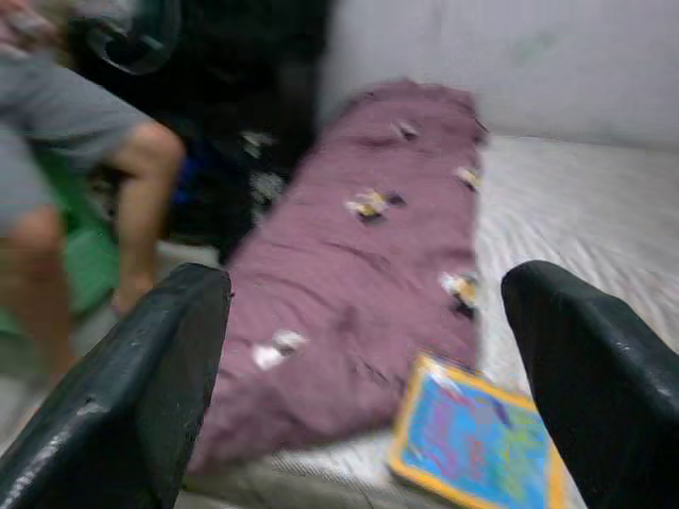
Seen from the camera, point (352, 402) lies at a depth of 49.6 cm.
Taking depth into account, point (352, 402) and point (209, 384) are 43.6 cm apart.
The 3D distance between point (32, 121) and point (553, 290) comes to 112.0 cm.
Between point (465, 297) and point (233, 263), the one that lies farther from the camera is point (233, 263).
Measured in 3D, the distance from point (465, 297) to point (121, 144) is 81.4 cm.
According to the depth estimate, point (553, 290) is 8.2 cm from the camera.
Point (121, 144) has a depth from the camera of 97.9 cm.
